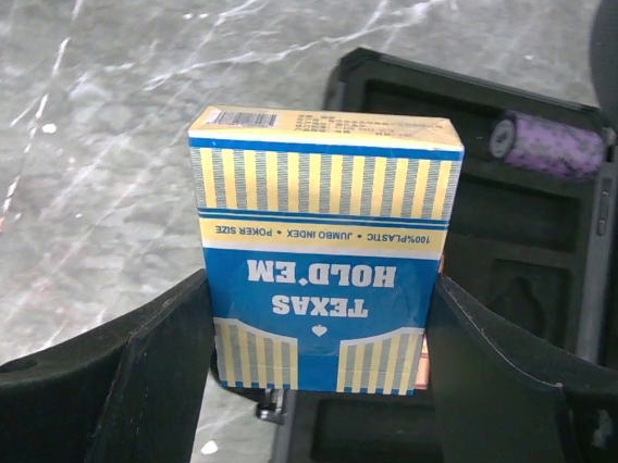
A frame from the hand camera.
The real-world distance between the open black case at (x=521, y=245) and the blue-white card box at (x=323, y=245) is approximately 26.9 centimeters.
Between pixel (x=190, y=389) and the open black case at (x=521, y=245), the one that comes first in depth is pixel (x=190, y=389).
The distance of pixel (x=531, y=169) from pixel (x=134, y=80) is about 28.2 centimeters.
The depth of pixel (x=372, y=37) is 35.9 centimeters.
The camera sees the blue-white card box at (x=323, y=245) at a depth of 12.4 centimeters.
